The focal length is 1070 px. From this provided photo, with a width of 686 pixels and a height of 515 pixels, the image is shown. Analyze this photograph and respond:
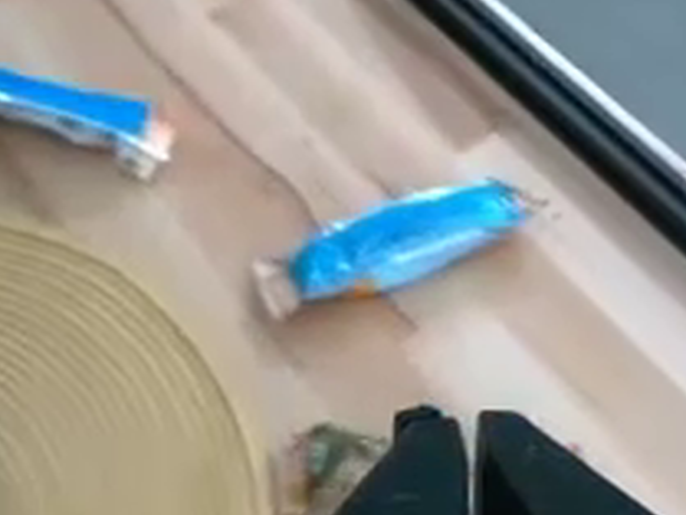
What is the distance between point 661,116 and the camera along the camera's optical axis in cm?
167.5

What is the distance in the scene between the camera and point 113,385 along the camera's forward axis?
476mm

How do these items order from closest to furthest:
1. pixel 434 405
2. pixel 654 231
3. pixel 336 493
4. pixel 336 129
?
1. pixel 336 493
2. pixel 434 405
3. pixel 654 231
4. pixel 336 129

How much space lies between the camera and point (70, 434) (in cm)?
46.3

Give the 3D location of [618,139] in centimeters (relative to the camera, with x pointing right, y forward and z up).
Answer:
(13.9, 53.6, 6.0)

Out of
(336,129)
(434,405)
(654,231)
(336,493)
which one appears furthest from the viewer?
(336,129)

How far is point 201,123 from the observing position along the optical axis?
56.4 cm

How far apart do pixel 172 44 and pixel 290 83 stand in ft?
0.237

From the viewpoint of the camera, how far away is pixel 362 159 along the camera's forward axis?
21.51 inches

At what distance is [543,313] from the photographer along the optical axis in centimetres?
49.2

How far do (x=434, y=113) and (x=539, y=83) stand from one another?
0.057 metres

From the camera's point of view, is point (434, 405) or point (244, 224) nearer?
point (434, 405)

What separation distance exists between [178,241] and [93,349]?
0.069 metres

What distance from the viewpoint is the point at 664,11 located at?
181.5 cm

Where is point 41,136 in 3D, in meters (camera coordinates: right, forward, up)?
(-0.155, 0.560, 0.062)

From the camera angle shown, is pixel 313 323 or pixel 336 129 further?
pixel 336 129

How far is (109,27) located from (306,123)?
0.132 m

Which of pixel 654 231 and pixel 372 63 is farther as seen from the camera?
pixel 372 63

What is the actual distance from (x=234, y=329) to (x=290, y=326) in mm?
25

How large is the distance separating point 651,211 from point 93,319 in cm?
27.1

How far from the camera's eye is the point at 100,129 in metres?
0.531

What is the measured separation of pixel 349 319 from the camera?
49.3cm

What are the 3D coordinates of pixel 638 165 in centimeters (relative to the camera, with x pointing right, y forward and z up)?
(14.7, 52.6, 4.6)
